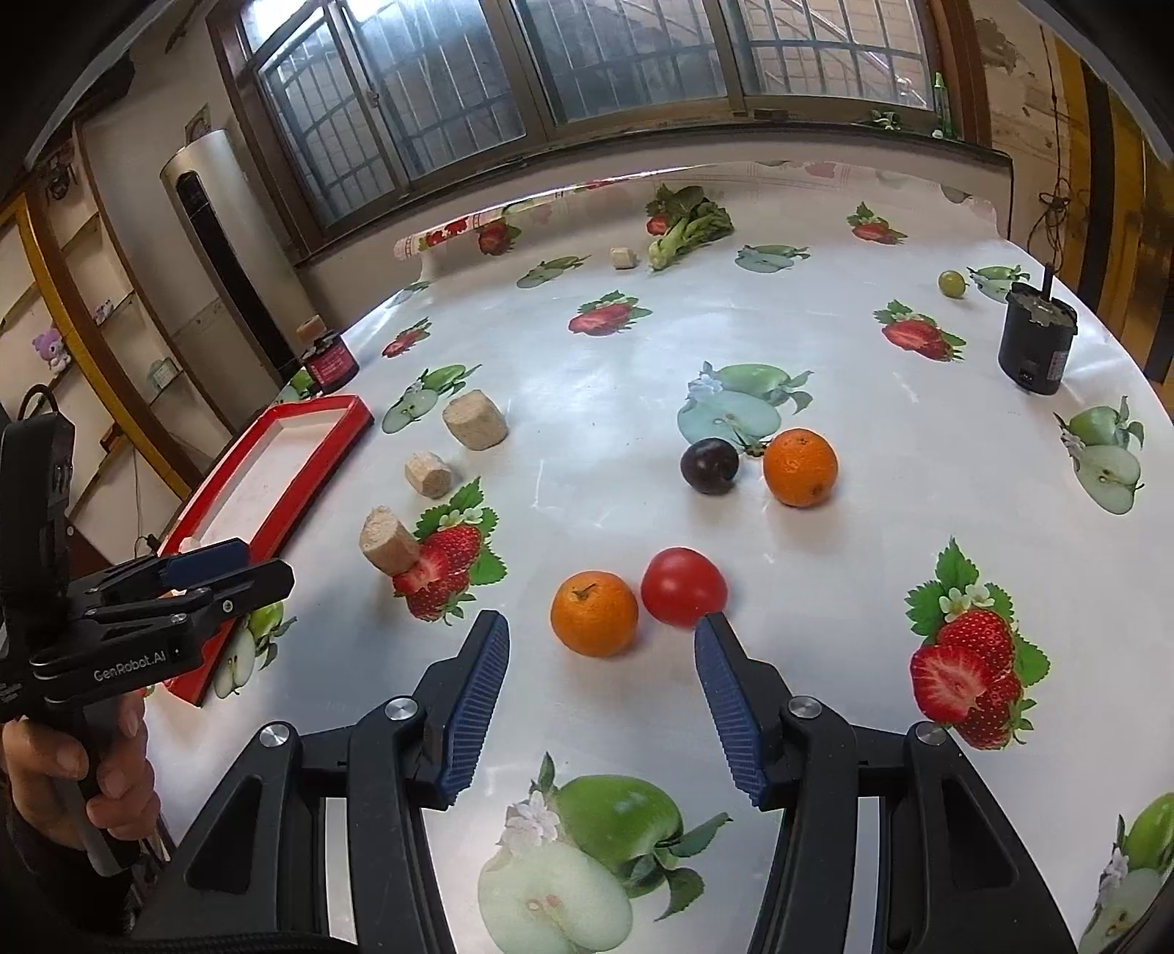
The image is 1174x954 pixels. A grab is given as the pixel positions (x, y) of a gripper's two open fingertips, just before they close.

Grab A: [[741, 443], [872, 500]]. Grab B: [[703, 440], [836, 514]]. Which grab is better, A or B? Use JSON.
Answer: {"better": "A", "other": "blocked"}

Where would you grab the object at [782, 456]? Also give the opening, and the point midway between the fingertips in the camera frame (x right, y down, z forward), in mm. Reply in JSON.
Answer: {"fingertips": [[766, 434], [834, 536]], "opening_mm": 73, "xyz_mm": [97, -12, 204]}

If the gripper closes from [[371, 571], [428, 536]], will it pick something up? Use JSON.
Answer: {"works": true}

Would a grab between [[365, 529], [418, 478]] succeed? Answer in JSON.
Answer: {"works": false, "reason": "misses"}

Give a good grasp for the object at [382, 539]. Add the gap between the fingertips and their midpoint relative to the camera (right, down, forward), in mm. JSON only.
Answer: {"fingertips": [[367, 582], [425, 522]], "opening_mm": 50, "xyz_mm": [-118, 27, 243]}

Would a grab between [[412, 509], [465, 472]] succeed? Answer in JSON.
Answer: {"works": true}

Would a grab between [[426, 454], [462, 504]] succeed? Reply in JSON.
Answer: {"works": true}

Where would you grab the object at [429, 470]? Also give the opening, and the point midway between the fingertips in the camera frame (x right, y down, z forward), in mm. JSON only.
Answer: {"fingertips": [[405, 504], [462, 460]], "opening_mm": 47, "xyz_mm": [-106, -15, 277]}

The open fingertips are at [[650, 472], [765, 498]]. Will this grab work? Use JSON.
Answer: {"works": false, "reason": "blocked"}

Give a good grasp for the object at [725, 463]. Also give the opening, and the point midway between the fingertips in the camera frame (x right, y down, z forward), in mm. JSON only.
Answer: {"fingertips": [[702, 431], [726, 529]], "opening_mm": 69, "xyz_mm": [58, -15, 222]}

